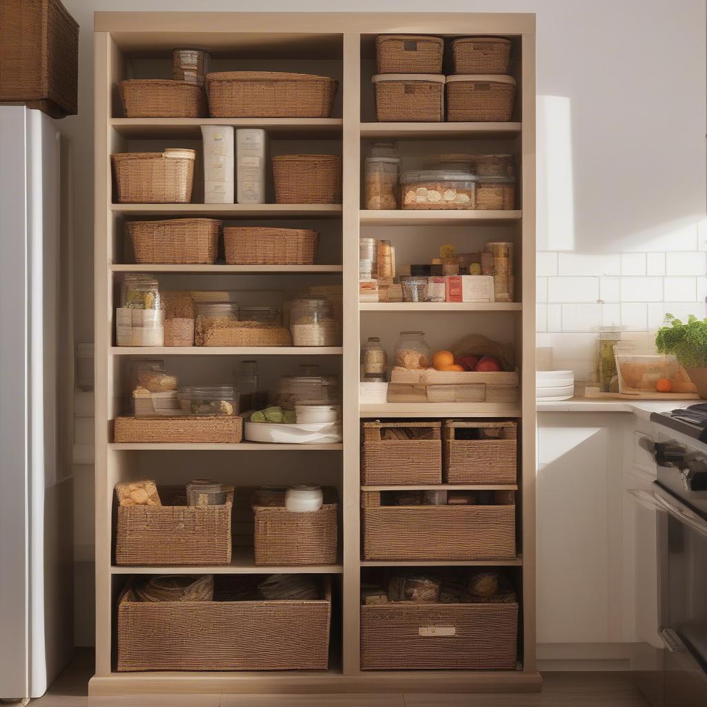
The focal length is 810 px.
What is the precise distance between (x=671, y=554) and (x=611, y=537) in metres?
0.46

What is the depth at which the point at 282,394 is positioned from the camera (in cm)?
295

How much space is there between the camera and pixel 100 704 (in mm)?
2709

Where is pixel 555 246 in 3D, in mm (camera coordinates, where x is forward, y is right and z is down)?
(3221, 803, -427)

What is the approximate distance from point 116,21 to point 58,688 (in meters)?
2.33

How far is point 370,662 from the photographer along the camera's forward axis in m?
2.81

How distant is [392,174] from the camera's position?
289cm

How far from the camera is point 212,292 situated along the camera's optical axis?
9.53 feet

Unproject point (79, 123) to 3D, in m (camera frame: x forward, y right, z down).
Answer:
(3.17, -1.07, -0.90)

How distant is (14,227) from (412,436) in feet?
4.97

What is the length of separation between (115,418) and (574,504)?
1.65m

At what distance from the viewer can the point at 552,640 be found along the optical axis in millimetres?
2898

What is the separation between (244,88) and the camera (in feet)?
9.23

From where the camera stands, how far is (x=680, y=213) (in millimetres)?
3238

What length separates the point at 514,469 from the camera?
2832 millimetres

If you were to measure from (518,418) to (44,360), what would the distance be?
65.6 inches

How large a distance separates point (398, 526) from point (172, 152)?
1.51 m

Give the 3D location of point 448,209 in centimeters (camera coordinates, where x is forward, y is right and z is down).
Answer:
(286, 33, -51)
